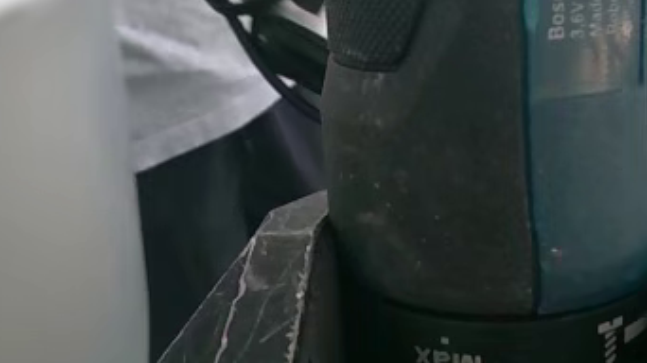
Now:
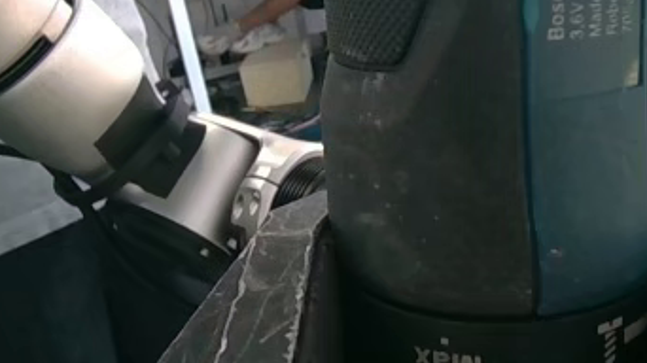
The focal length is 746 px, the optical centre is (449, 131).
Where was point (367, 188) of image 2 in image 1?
on the gripper
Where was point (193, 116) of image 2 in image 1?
out of view
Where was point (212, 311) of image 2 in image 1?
on the gripper
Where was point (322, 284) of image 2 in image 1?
on the gripper
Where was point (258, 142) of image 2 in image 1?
out of view
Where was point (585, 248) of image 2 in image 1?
on the gripper
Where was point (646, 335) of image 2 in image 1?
on the gripper
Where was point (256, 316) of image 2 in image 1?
on the gripper
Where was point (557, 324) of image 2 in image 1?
on the gripper
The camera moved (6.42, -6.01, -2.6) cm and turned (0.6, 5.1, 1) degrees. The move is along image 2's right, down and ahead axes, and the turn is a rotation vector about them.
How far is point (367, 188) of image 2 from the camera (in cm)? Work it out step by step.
In image 1: it moves with the camera, so can't triangulate
Depth ≈ 7.4 cm
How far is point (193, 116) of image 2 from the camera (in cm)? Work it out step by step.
In image 1: out of view, so can't triangulate
Depth ≈ 32.1 cm
